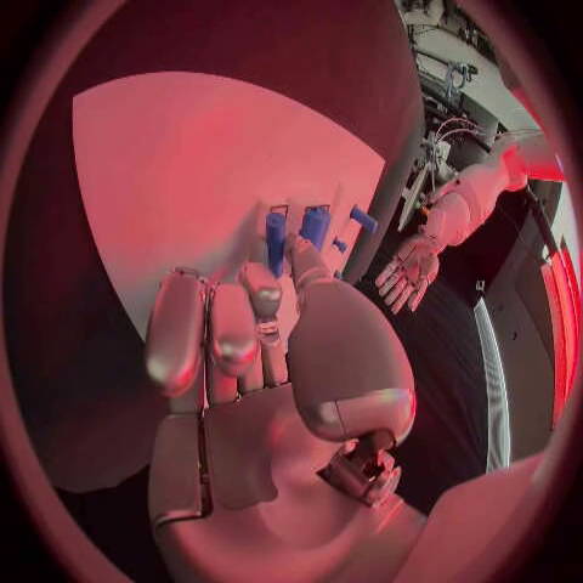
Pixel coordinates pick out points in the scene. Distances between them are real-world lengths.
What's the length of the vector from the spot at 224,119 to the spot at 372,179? about 11 inches
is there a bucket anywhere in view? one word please no
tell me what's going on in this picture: a metallic-looking robot hand is reaching toward some blue cylindrical pieces by a pale, pinkish surface. another robot arm with an open hand hangs off to the right, with cables and equipment behind it. the whole scene has a reddish glow and is seen through a round, fisheye-style view.
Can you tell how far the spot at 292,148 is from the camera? about 5 inches
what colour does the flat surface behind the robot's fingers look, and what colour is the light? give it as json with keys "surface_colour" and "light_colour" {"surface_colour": "pink", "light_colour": "red"}
